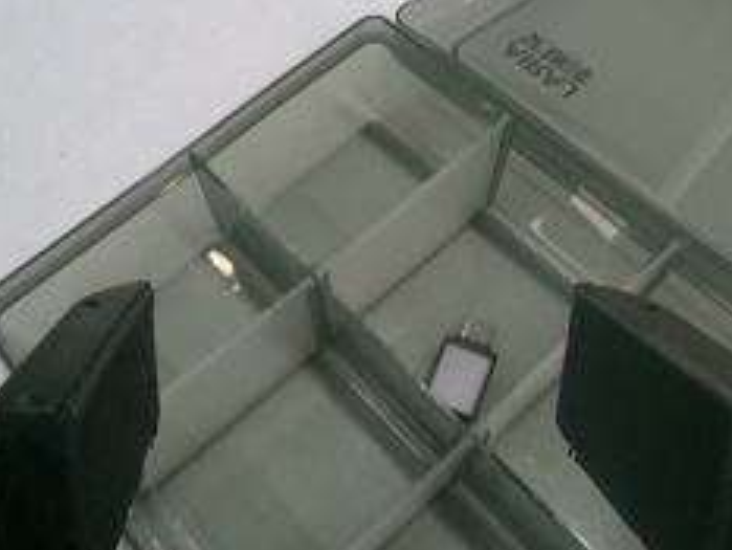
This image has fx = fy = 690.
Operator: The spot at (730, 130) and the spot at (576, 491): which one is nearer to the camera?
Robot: The spot at (576, 491).
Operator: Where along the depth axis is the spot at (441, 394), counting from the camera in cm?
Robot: 17.4 centimeters.
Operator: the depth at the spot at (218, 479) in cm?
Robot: 17.2 centimeters.
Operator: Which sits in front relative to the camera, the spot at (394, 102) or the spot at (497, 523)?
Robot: The spot at (497, 523).
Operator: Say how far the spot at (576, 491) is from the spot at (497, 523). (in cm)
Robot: 2.1 centimeters.
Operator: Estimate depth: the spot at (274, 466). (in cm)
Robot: 17.3 centimeters.
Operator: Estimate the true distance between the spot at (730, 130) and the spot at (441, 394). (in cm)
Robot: 12.3 centimeters.
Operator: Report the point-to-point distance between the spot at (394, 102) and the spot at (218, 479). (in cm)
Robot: 12.9 centimeters.
